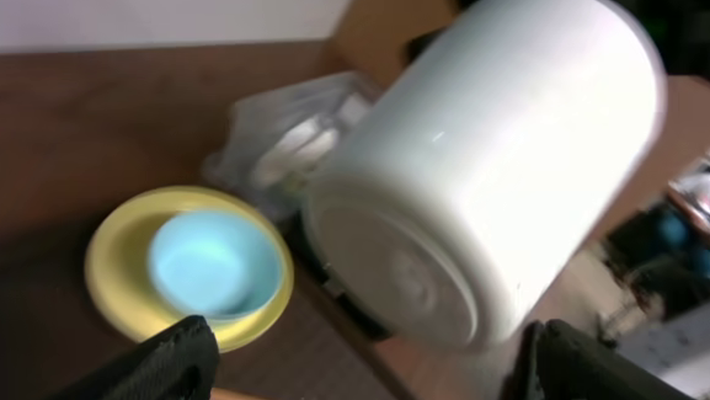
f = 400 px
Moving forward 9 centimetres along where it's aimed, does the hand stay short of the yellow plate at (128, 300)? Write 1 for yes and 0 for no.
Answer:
1
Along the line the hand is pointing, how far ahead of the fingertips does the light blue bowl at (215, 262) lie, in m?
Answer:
0.271 metres
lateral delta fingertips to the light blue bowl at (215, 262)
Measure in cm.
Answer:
16.7 centimetres to the left
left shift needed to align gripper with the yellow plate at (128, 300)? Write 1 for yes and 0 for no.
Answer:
1
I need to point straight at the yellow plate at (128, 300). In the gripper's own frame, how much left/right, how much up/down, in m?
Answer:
0.213 metres to the left; 0.159 metres down
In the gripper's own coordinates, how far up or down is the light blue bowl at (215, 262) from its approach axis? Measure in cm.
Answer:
17.3 centimetres down
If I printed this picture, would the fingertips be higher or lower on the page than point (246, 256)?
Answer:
lower
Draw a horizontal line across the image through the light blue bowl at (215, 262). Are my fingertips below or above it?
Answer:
below
